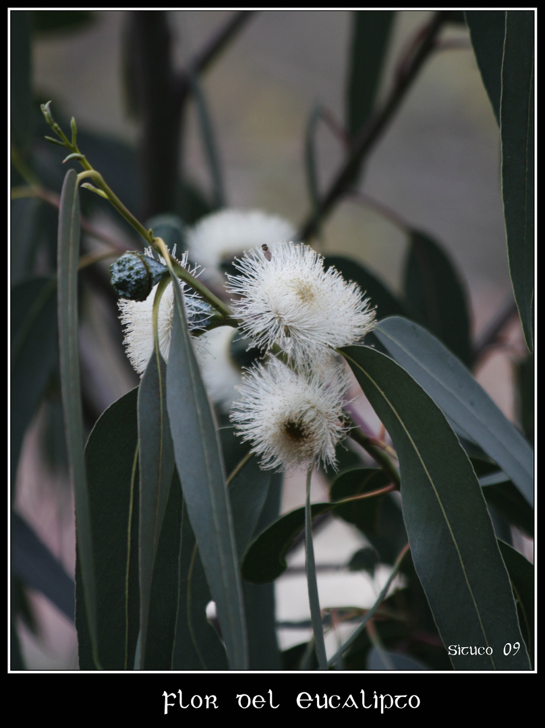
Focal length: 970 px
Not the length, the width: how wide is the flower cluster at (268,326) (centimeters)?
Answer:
6.6 cm
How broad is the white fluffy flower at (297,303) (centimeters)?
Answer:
4.0 cm
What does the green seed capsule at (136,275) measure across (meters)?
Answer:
0.015 m
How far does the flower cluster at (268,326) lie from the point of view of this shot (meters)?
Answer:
0.259 m
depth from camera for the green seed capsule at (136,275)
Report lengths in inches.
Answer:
9.5 in
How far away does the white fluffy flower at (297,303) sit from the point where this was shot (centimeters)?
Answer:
26.0 cm
